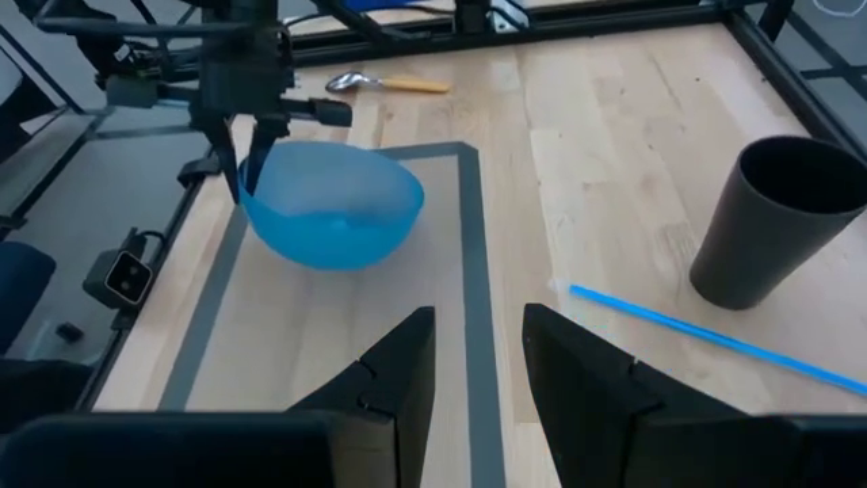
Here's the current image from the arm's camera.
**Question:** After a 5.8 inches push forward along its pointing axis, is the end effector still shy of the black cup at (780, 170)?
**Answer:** Yes.

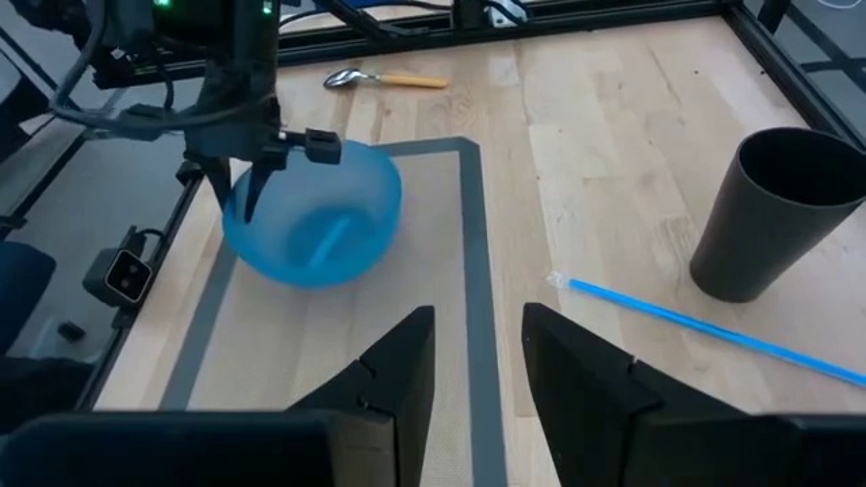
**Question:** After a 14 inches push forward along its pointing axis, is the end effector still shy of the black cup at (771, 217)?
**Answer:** No.

